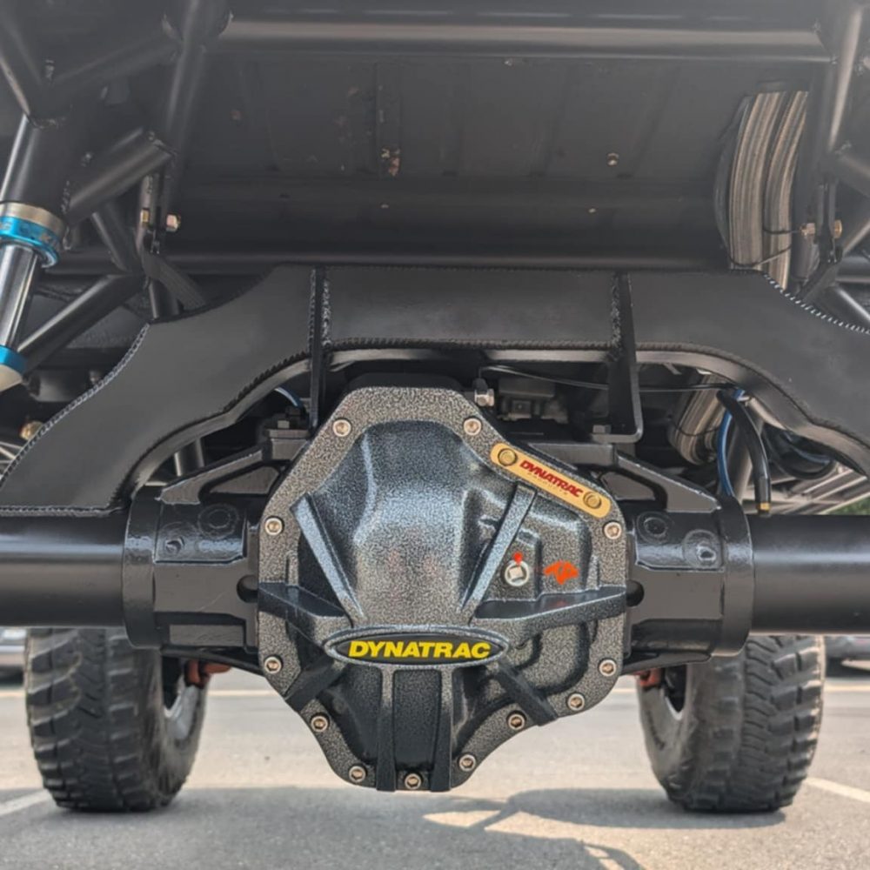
Tell me by how much the wheel at pixel x=110, y=720 is farther from the camera than the yellow oval badge at pixel x=418, y=650. Measure in m. Just the number.
Answer:
1.0
Please report the distance between the lens and the differential cover at pixel x=433, y=588. Measure in m. Just the number.
Answer:
1.3
How far do you reckon the wheel at pixel x=110, y=720 is from the yellow oval badge at pixel x=418, y=650, in m? Just the number.
Answer:
1.2
the depth at the spot at pixel x=21, y=514, in m? Just the number.
Answer:
1.5
